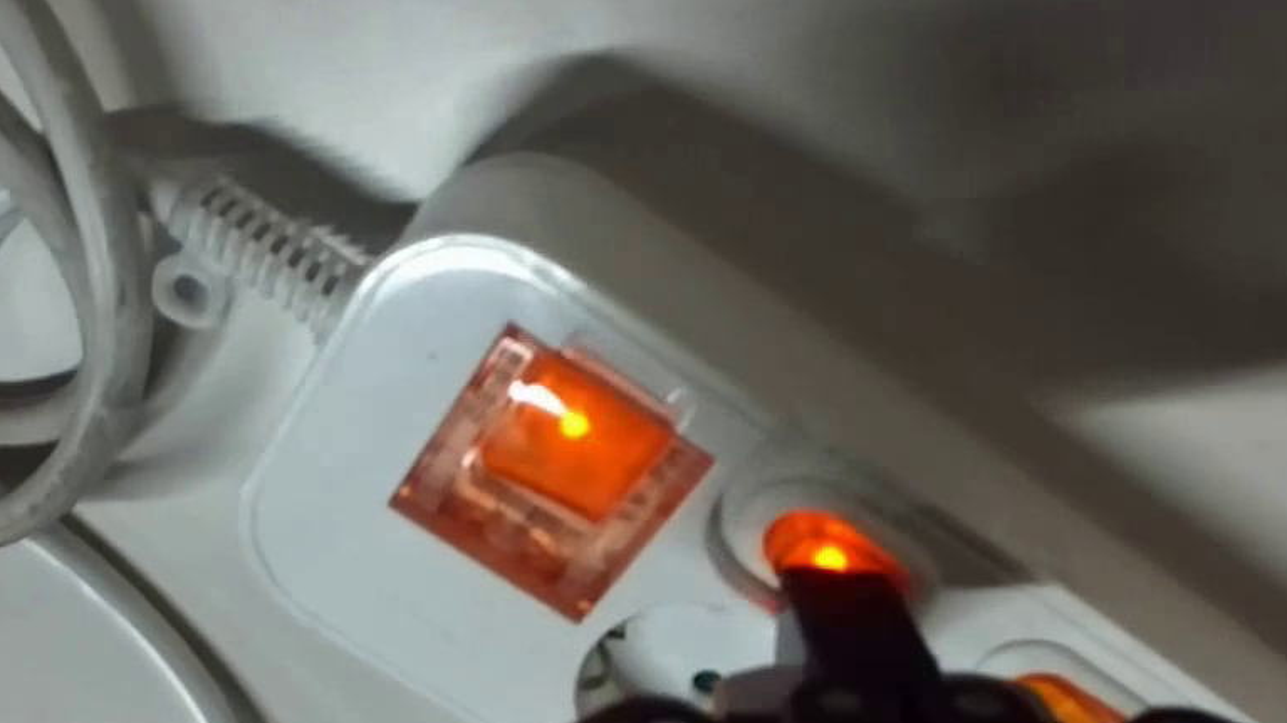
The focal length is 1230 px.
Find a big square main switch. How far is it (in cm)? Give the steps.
Pixel: (573, 440)
Endpoints: (453, 408), (650, 539)
Size in pixels = √((650 - 453)² + (539 - 408)²) = 237 px
Actual size ≈ 3.2 cm
Depth = focal length × actual size / size in pixels = 1230 × 3.2 / 237 = 16.6 cm
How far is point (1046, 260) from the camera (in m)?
0.18
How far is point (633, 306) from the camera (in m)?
0.15
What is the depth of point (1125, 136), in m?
0.17
